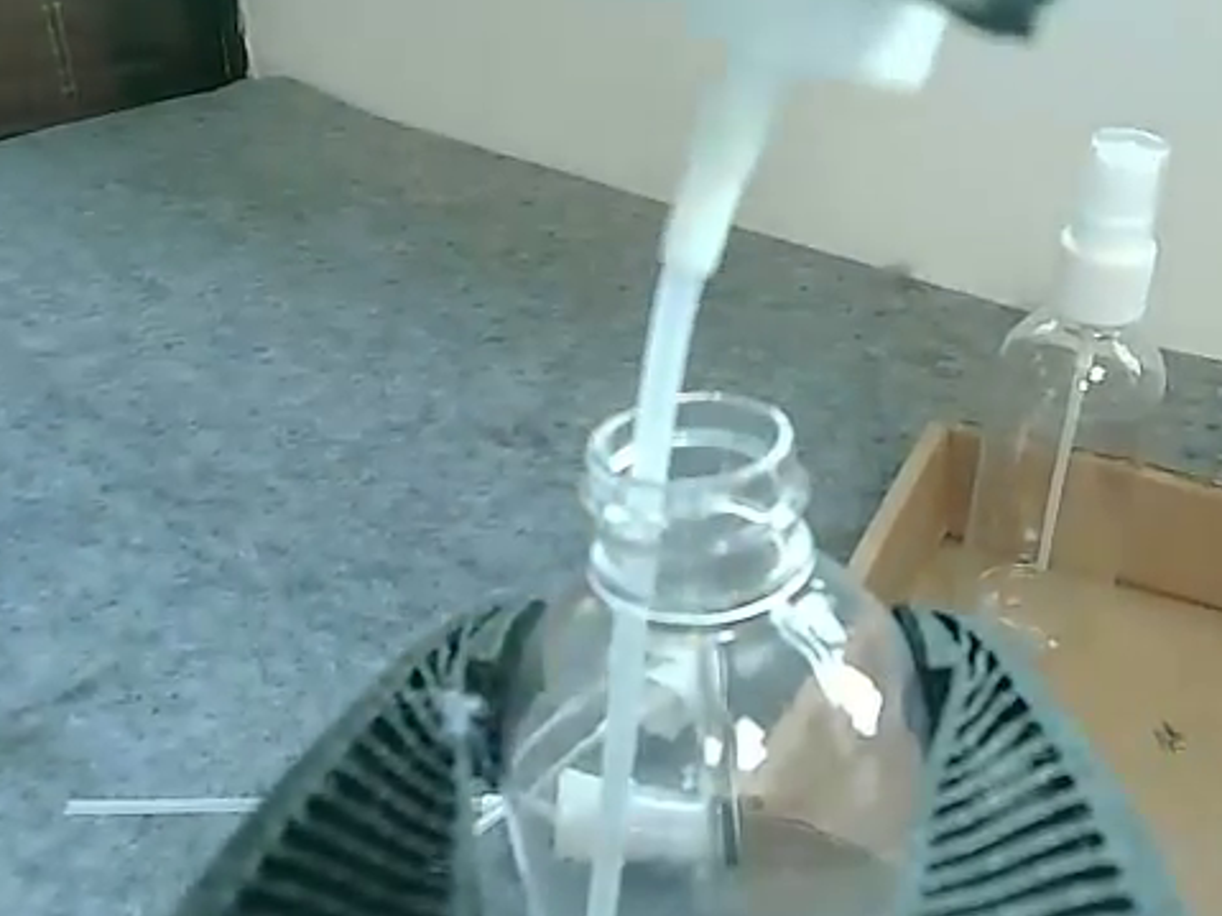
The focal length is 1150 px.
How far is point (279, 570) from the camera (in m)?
0.335
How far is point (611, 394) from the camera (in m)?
0.424
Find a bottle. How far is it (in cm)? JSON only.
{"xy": [774, 776], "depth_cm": 10.0}
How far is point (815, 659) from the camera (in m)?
0.101
